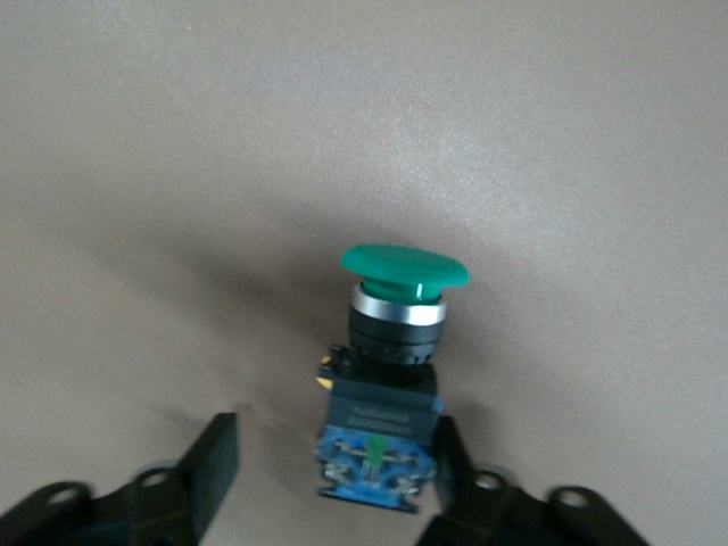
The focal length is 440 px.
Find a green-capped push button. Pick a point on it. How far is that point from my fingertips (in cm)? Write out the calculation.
Where the fingertips would meet: at (337, 435), depth: about 16.4 cm
Green-capped push button: at (405, 275), depth: about 12.3 cm
Ahead = object depth - fingertip depth = 12.3 - 16.4 = -4.1 cm
Right of the fingertips: about 2.2 cm
Down from the fingertips: about -5.9 cm
Straight-line distance = sqrt(ahead^2 + right^2 + down^2) = sqrt((-4.1)^2 + 2.2^2 + (-5.9)^2) = 7.5 cm
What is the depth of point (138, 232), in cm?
15.6
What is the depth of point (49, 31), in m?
0.149
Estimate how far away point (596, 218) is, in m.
0.146
